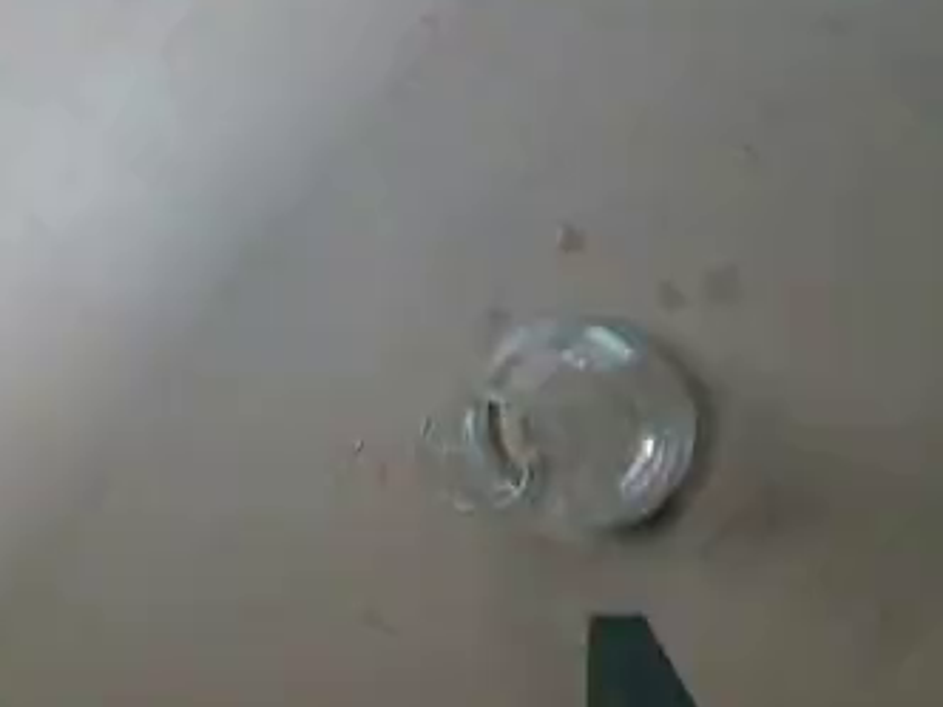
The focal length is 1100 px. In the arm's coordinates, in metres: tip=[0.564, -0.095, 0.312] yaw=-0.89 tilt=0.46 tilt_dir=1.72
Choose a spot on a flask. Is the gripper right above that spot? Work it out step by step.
Flask: at (572, 421)
Spot straight below the gripper: (619, 451)
Gap right in the picture ~ -0.018 m
Gap up in the picture ~ 0.012 m
Picture right, in the arm's axes = (cos(yaw), sin(yaw)) = (cos(-0.89), sin(-0.89)) = (0.629, -0.777)
Picture up, in the arm's axes = (-sin(yaw), cos(yaw)) = (0.777, 0.629)
Move = gap right * picture right + gap up * picture up = -0.018 * (0.629, -0.777) + 0.012 * (0.777, 0.629) = (-0.002, 0.022) m
Target = tip + move = (0.564, -0.095) + (-0.002, 0.022) = (0.562, -0.073) m
Length of the move = sqrt((-0.002)**2 + 0.022**2) = 0.022 m
Lined up (within 0.02 m)? 0.022 >= 0.02, so no
